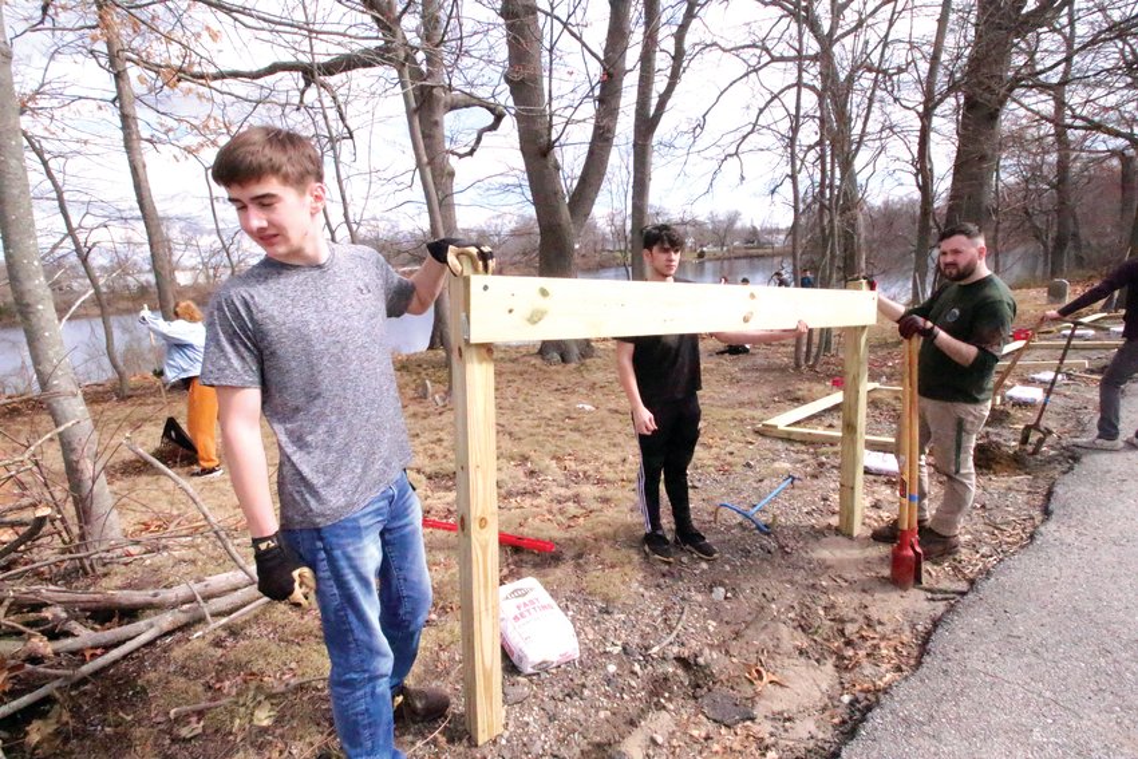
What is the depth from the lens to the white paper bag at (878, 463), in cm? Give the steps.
Edges: (863, 461), (898, 465)
Actual size across the view: about 28.4 cm
Apparent size = sqrt((898 - 863)^2 + (465 - 461)^2) = 35 px
Focal length: about 550 px
Distance = focal length * actual size / apparent size = 550 * 28.4 / 35 = 446.3 cm
